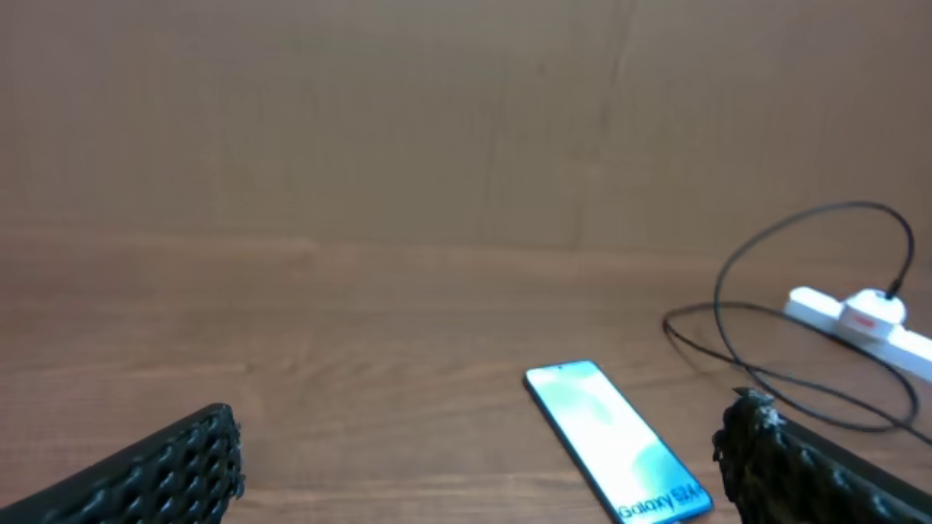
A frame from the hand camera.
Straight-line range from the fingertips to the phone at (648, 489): 291 millimetres.
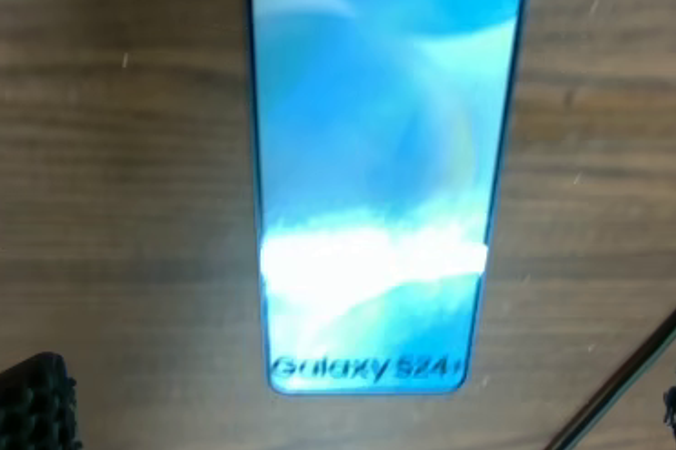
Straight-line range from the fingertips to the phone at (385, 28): 100 millimetres.
